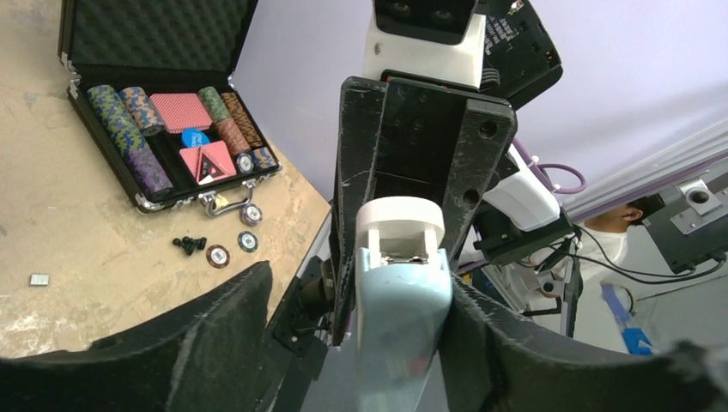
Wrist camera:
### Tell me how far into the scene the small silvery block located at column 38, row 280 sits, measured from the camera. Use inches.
Roughly 15.7 in from the viewpoint.

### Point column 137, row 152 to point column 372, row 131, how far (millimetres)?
Around 474 mm.

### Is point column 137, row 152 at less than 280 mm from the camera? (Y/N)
N.

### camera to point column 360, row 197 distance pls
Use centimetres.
17.6 cm from the camera.

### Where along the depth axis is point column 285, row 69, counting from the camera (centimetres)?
Maybe 74.9 cm.

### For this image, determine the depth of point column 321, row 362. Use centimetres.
Depth: 64.3 cm.

